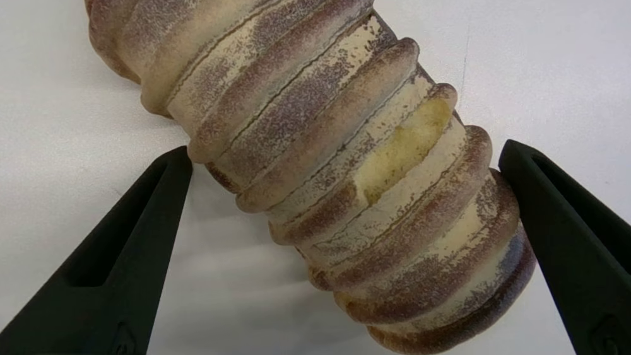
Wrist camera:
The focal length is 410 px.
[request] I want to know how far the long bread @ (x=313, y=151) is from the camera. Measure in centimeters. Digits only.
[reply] 9.3
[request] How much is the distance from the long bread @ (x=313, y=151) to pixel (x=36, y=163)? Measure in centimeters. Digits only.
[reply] 9.1
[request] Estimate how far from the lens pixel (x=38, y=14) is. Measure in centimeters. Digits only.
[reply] 12.7
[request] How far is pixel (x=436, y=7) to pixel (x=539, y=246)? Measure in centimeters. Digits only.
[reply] 10.0
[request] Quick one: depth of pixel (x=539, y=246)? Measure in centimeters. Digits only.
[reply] 9.9
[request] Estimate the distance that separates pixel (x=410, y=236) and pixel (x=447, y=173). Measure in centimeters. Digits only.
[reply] 1.9
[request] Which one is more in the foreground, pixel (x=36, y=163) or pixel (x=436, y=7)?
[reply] pixel (x=36, y=163)
